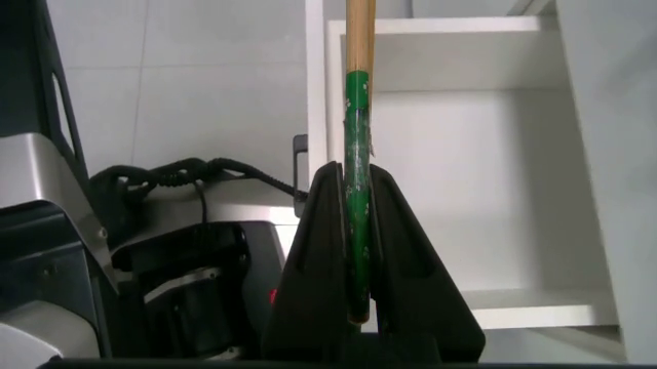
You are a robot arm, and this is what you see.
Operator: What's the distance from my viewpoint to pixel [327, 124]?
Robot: About 0.320 m.
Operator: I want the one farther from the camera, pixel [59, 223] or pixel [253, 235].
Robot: Pixel [253, 235].
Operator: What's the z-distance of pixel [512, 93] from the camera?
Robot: About 0.497 m.
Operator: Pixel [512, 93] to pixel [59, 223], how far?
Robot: About 0.558 m.
